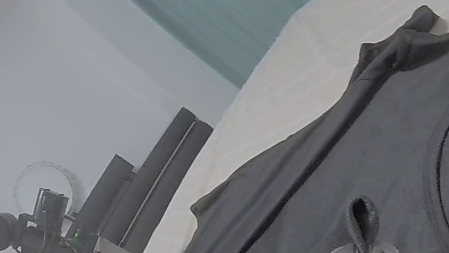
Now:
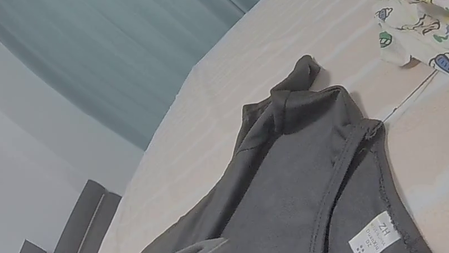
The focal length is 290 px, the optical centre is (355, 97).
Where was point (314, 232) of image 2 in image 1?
[431, 146]
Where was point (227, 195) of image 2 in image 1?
[343, 116]
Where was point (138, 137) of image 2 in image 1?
[233, 74]
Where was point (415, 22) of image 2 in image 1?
out of view
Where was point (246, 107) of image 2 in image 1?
[364, 46]
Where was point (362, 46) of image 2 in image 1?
out of view
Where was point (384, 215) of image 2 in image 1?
out of view
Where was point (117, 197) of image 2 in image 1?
[207, 125]
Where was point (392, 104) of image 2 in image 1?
out of view
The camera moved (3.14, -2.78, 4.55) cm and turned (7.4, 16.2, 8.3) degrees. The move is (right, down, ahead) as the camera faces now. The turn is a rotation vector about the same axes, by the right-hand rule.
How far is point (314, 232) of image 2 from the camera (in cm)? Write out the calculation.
In image 1: (431, 146)
Lens distortion: too large to triangulate
Depth ~ 19.2 cm
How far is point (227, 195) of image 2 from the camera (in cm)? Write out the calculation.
In image 1: (343, 116)
Lens distortion: too large to triangulate
Depth ~ 28.9 cm
